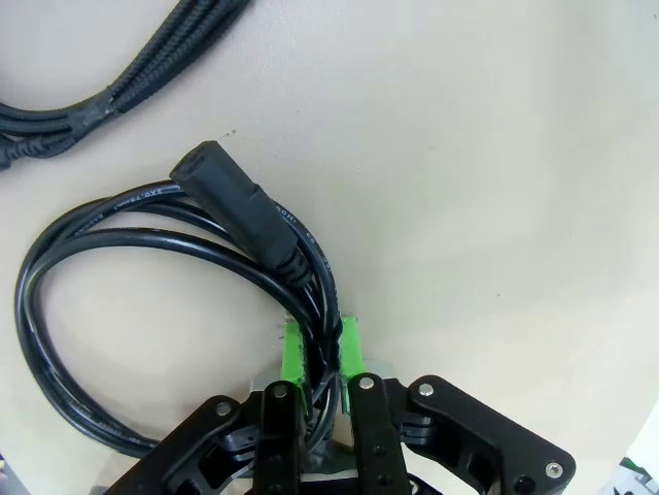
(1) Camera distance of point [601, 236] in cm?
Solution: The depth of point [601, 236] is 16.4 cm.
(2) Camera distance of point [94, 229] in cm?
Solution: The depth of point [94, 229] is 13.2 cm.
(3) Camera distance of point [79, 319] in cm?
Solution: The depth of point [79, 319] is 14.7 cm.
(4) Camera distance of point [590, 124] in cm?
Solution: The depth of point [590, 124] is 14.1 cm.
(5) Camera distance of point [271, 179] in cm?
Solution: The depth of point [271, 179] is 13.6 cm.
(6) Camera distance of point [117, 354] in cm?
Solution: The depth of point [117, 354] is 15.5 cm.
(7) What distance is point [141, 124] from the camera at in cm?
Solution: Seen from the camera, point [141, 124] lies at a depth of 12.2 cm.
